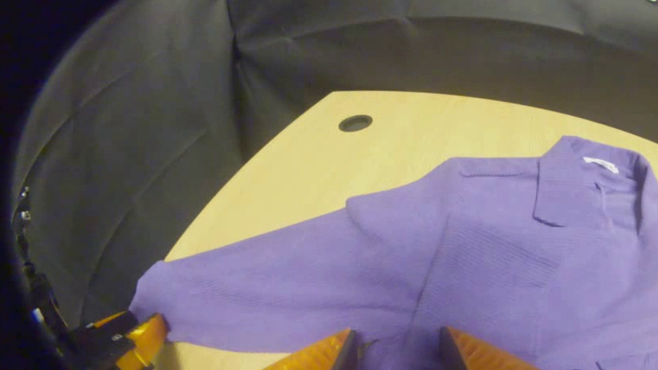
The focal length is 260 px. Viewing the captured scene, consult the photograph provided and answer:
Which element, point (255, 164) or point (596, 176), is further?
point (255, 164)

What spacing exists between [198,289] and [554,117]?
0.561m

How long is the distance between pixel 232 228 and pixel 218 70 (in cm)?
55.0

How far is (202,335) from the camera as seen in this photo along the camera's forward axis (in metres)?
0.193

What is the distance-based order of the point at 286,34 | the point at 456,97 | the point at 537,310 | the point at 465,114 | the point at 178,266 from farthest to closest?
the point at 286,34, the point at 456,97, the point at 465,114, the point at 178,266, the point at 537,310

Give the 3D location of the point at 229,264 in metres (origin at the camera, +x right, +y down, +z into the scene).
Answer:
(-0.113, 0.091, 0.254)

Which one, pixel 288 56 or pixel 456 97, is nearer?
pixel 456 97

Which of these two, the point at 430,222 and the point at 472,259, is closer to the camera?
the point at 472,259

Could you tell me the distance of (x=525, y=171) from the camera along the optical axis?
21.1 cm

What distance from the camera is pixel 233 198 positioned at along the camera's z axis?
1.198 ft

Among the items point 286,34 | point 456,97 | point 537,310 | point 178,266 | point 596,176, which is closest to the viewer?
point 537,310

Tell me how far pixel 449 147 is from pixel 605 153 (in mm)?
210

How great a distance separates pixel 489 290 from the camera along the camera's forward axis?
0.461ft

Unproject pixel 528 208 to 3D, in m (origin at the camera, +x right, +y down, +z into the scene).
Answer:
(0.180, 0.019, 0.182)

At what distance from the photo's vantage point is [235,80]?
63.6cm

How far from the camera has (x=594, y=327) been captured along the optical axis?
0.074 m

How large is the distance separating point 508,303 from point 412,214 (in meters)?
0.120

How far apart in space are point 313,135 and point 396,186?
21.0cm

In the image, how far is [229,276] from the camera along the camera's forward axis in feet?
0.785

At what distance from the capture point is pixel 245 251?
0.860 ft

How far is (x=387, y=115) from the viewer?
1.317 feet

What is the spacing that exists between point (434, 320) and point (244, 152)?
0.784 m

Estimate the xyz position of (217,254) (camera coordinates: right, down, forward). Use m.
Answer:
(-0.136, 0.084, 0.273)
